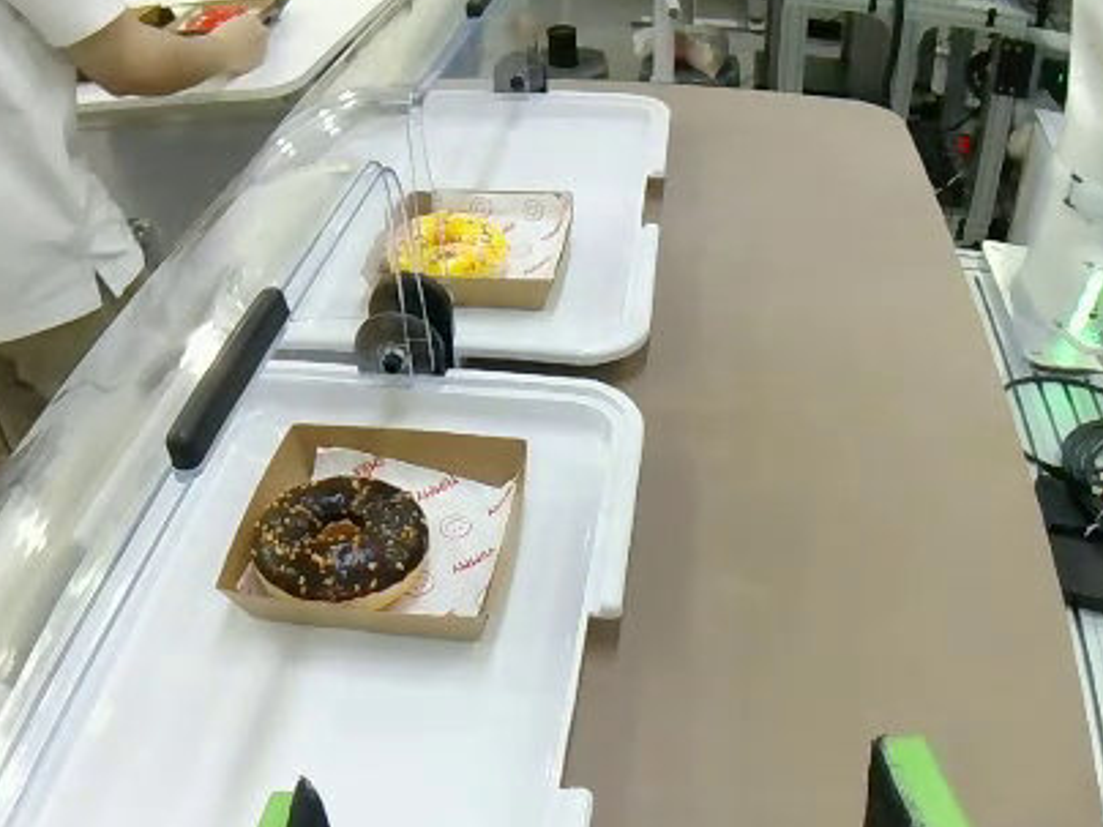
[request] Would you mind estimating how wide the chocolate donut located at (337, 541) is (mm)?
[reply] 92 mm wide.
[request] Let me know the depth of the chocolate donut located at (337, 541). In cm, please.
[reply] Close to 51.1 cm.
